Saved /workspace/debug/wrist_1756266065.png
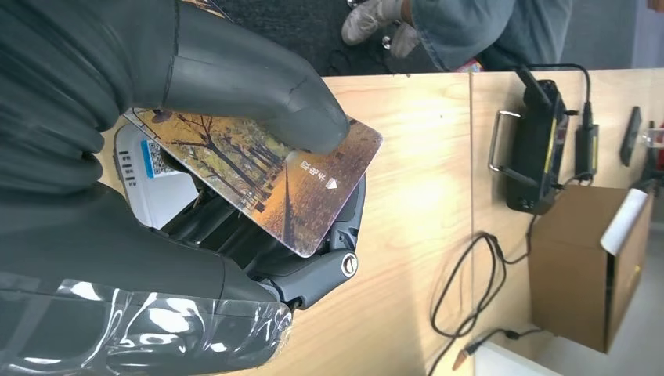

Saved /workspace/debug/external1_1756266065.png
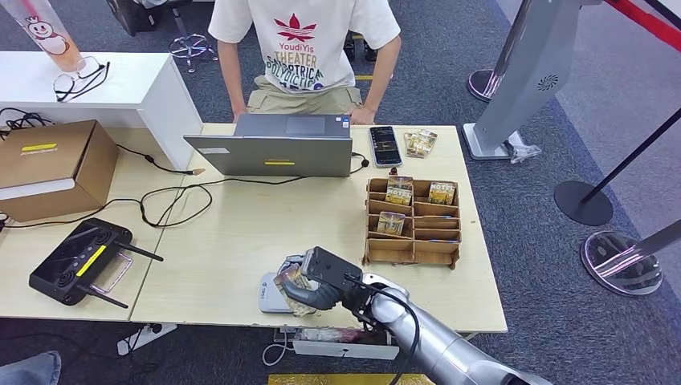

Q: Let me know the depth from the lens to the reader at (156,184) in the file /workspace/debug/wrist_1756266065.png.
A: 7.9 inches.
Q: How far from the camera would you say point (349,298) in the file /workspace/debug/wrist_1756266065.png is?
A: 14.2 inches.
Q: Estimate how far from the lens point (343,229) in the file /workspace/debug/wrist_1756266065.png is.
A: 5.2 inches.
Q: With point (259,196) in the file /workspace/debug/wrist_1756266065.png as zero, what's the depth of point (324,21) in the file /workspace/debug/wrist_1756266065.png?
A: 43.1 inches.
